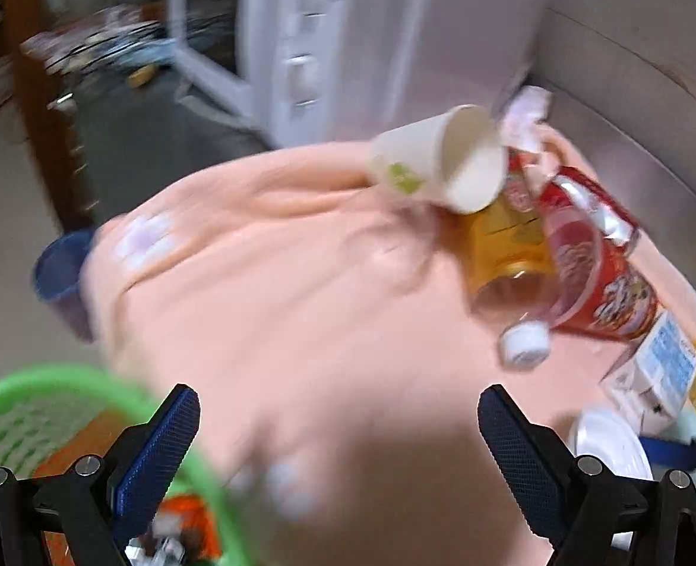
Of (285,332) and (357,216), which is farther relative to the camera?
(357,216)

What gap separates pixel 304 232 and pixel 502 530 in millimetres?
236

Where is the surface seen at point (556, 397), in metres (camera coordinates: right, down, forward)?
(0.143, 0.078, 0.214)

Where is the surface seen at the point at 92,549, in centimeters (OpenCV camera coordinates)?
(-4.4, 4.6, 3.9)

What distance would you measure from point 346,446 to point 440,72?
303 millimetres

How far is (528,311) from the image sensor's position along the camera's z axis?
0.212 m

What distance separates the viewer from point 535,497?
0.228 feet

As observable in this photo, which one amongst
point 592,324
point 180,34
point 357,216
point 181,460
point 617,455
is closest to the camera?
point 181,460

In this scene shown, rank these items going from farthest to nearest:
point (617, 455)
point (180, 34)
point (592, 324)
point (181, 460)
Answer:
1. point (180, 34)
2. point (592, 324)
3. point (617, 455)
4. point (181, 460)

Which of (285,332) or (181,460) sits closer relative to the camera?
(181,460)

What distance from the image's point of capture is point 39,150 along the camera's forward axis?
0.649 metres

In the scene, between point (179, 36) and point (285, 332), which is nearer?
point (285, 332)

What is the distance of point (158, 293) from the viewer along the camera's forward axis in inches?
8.30

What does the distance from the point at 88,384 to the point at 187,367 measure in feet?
0.272

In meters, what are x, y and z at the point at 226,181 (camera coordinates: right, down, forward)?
(-0.086, -0.073, 0.244)

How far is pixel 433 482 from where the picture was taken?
0.168 meters

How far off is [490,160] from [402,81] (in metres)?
0.100

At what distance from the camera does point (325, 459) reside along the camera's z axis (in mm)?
168

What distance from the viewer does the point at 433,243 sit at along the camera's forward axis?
285mm

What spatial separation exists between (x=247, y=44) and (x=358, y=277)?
0.722 ft

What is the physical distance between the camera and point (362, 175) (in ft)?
0.923

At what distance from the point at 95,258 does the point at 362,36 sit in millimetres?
248

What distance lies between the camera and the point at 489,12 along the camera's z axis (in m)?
0.252
